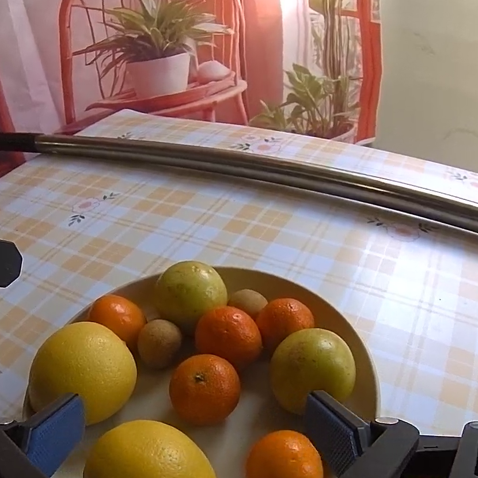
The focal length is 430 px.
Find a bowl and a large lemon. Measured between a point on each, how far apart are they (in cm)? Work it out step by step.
Bowl: at (226, 442), depth ≈ 22.4 cm
Large lemon: at (85, 361), depth ≈ 21.4 cm
Difference across the image ≈ 8.6 cm
Depth difference = 22.4 - 21.4 = 1.0 cm
Total distance = √(difference across the image² + depth difference²) = √(8.6² + 1.0²) = 8.7 cm
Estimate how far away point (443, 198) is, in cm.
33.9
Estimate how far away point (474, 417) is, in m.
0.21
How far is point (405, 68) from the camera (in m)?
1.13
